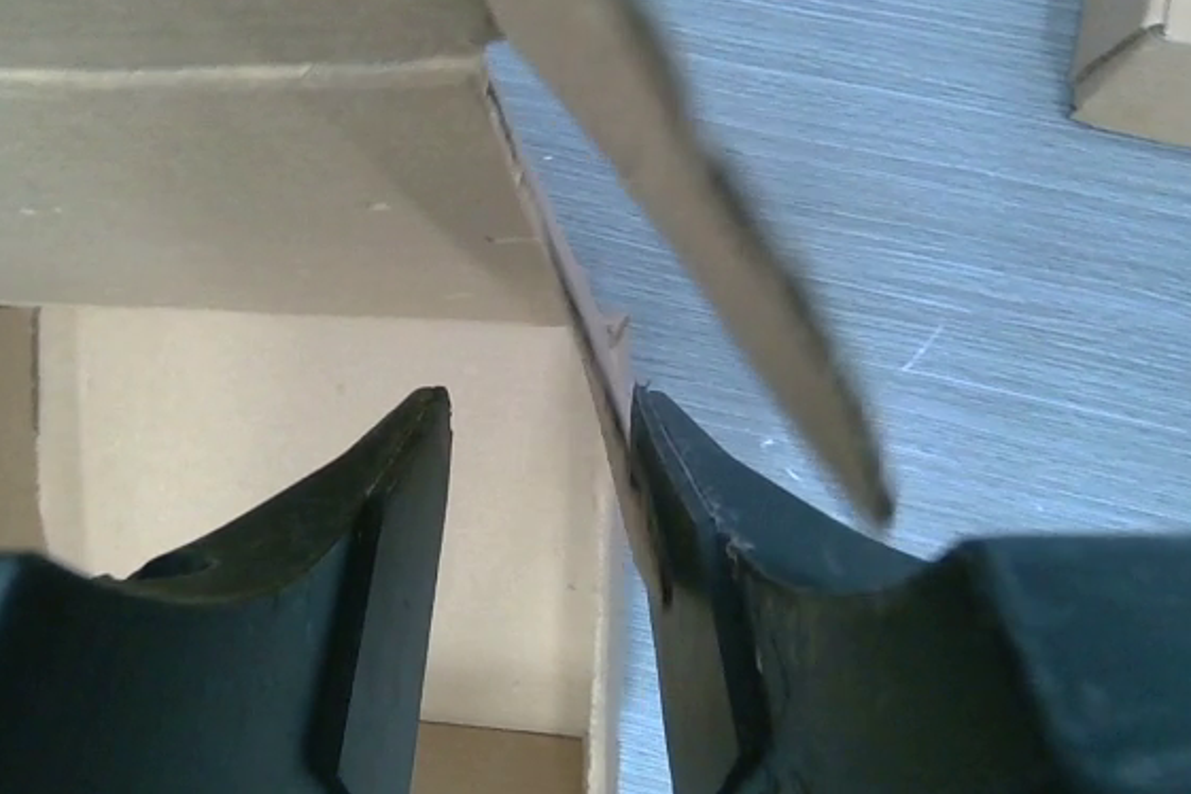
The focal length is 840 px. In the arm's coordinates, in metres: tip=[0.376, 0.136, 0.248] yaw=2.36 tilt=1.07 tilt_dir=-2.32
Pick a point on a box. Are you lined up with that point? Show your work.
Box: at (1158, 30)
Going straight down, the gripper lands at: (563, 438)
Gap right in the picture ~ 0.239 m
Gap up in the picture ~ 0.158 m
Picture right, in the arm's axes = (cos(yaw), sin(yaw)) = (cos(2.36), sin(2.36)) = (-0.710, 0.704)
Picture up, in the arm's axes = (-sin(yaw), cos(yaw)) = (-0.704, -0.710)
Move = gap right * picture right + gap up * picture up = 0.239 * (-0.710, 0.704) + 0.158 * (-0.704, -0.710) = (-0.281, 0.056) m
New position = tip + move = (0.376, 0.136) + (-0.281, 0.056) = (0.095, 0.192) m
Length of the move = sqrt((-0.281)**2 + 0.056**2) = 0.287 m
Lined up (within 0.02 m)? 0.287 >= 0.02, so no
